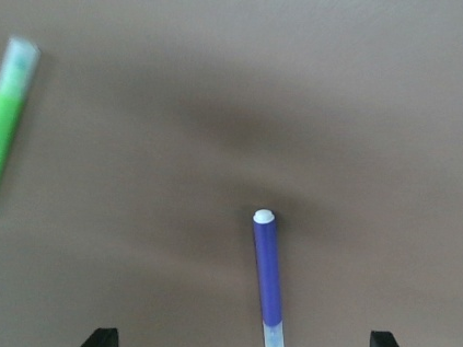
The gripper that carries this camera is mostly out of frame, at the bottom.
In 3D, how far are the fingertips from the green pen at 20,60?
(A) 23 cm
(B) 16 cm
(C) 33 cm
A
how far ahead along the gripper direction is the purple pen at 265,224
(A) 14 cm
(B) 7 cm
A
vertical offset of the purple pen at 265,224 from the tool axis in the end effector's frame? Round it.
2 cm up
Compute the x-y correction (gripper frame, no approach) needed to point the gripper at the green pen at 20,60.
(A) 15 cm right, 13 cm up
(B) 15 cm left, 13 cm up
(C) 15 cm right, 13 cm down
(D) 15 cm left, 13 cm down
B
